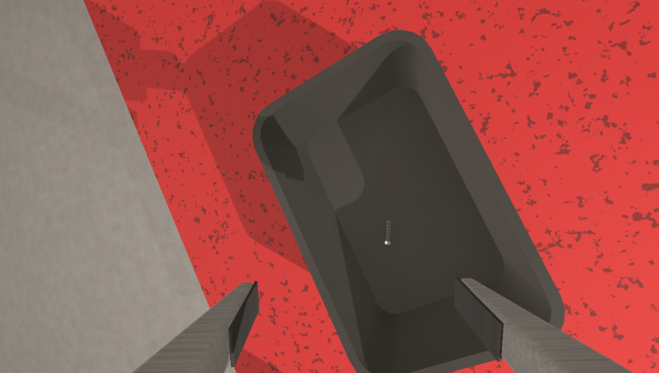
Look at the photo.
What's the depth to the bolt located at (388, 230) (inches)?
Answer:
9.1
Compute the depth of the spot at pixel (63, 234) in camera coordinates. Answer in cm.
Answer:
169.3
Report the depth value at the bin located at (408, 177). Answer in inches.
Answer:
9.0
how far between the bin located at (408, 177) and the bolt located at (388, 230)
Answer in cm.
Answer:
4.4
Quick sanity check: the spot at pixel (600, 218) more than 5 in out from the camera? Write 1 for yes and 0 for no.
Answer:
1
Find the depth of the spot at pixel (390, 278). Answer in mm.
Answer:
234
